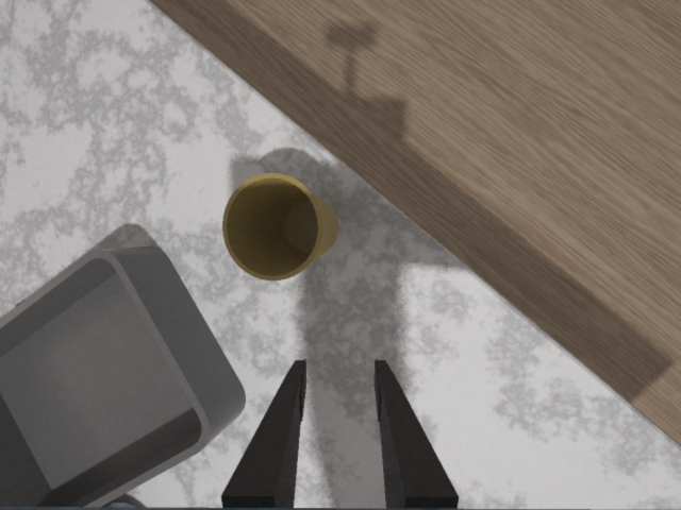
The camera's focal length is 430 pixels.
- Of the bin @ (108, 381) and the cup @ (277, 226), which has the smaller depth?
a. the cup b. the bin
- a
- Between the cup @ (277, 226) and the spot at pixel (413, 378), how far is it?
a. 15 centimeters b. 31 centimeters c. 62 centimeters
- a
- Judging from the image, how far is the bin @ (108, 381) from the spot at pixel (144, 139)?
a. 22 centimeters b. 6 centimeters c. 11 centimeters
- a
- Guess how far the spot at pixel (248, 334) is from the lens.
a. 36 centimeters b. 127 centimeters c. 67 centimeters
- a
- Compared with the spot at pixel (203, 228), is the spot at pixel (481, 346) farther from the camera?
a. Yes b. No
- b
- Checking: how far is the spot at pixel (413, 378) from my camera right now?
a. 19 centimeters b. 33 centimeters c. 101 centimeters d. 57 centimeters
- b
